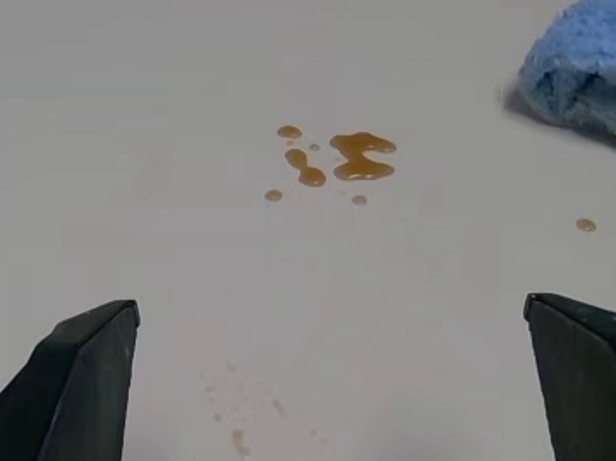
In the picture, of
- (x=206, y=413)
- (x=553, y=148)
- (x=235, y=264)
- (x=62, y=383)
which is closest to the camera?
(x=62, y=383)

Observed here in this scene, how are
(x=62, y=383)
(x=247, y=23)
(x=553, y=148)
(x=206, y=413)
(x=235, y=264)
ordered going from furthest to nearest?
(x=247, y=23) → (x=553, y=148) → (x=235, y=264) → (x=206, y=413) → (x=62, y=383)

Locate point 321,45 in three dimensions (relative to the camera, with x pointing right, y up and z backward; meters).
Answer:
(0.008, 0.100, -0.380)

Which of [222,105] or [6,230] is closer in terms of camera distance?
[6,230]

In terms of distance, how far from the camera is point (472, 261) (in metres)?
0.251

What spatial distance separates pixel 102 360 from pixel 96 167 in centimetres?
19.9

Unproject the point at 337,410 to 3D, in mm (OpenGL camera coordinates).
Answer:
(9, -54, -199)

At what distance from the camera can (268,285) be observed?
239 millimetres

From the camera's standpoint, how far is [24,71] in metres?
0.353

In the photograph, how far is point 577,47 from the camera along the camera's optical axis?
1.010 feet

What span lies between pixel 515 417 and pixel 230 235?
0.398 feet

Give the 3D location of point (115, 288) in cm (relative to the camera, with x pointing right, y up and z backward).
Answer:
(-6.7, -2.1, -23.5)

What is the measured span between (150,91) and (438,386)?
21.3 cm

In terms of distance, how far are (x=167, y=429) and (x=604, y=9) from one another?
0.273 meters

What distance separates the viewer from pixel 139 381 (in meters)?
0.206

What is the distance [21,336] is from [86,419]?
13.6cm

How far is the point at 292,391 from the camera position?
204 mm

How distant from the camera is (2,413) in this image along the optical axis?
3.35 inches

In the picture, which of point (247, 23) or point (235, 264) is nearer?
point (235, 264)

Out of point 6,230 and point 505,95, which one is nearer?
point 6,230

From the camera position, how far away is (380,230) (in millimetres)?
263

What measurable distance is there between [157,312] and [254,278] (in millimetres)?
37

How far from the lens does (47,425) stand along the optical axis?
8.3 centimetres
